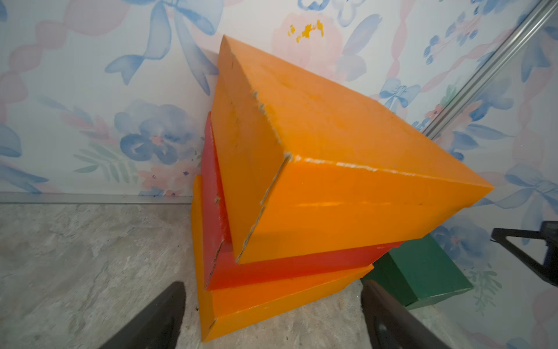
Are the gripper and the top orange box @ (x=334, y=177) aligned to within 3 cm?
=> No.
